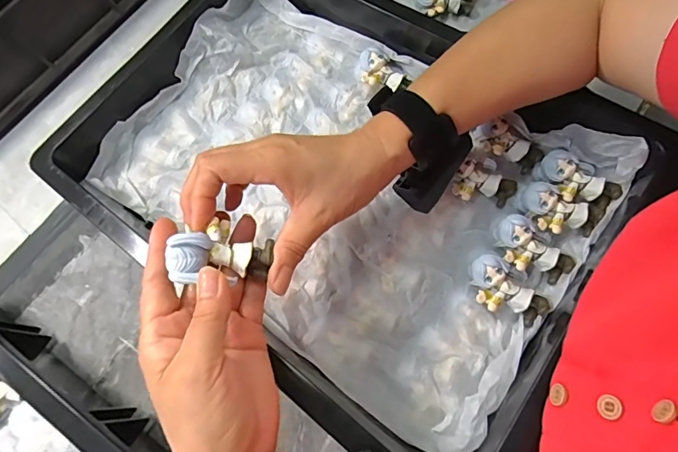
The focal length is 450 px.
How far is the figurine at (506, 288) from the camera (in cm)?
34.5
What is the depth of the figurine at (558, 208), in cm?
35.6
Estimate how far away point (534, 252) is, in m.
0.340
